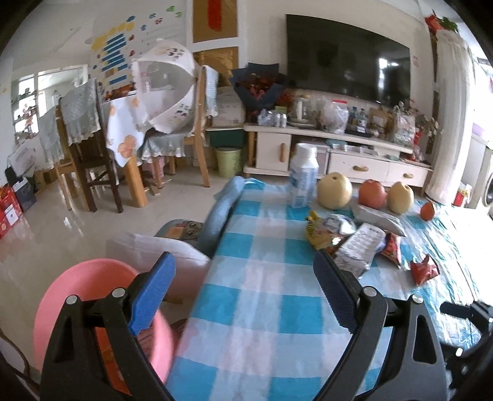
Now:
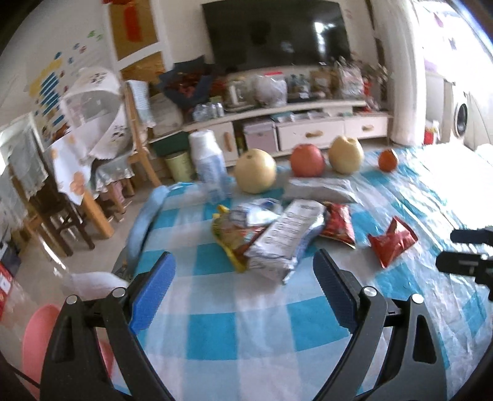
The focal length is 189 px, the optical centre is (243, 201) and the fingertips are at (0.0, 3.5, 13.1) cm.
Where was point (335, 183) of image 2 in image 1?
[391, 218]
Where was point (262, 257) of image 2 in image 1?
[349, 258]
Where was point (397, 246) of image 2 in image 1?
[427, 274]
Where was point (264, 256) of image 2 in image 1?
[350, 257]
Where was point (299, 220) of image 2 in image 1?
[369, 238]
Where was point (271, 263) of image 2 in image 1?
[356, 263]
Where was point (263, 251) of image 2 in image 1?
[349, 254]
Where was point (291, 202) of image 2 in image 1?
[362, 223]
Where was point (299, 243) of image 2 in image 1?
[371, 254]
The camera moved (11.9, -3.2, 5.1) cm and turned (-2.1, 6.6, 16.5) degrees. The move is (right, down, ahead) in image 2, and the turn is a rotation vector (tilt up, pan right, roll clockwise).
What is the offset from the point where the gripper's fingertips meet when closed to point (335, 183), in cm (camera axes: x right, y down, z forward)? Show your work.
Match in image 1: (391, 218)
Lens distortion: too large to triangulate
Estimated depth ≈ 30.9 cm
Right of the camera ≈ 16.4 cm
Down from the camera ≈ -3.2 cm
Offset = (right, down, depth) − fingertips = (16.4, -3.2, 30.9) − (0.0, 3.5, 13.1) = (16.4, -6.7, 17.8) cm
Between the fingers? no
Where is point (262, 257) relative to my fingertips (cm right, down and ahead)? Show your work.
Match in image 1: (349, 258)
Lens distortion: too large to triangulate
Estimated depth ≈ 19.9 cm
Right of the camera ≈ 2.1 cm
Down from the camera ≈ 6.1 cm
Offset = (right, down, depth) − fingertips = (2.1, 6.1, 19.9) − (0.0, 3.5, 13.1) = (2.1, 2.6, 6.8) cm
Between the fingers? no
